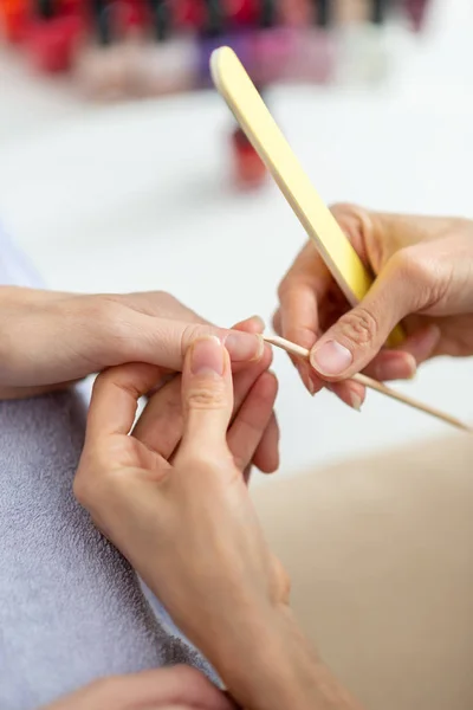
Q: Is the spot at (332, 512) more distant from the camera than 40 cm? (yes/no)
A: Yes
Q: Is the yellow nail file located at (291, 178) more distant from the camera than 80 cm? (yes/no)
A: No
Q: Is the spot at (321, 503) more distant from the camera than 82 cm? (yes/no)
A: No
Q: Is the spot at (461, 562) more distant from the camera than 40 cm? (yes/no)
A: Yes
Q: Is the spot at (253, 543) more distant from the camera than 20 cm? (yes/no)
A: Yes
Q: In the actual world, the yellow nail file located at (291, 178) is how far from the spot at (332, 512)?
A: I'd say 18.2 cm.
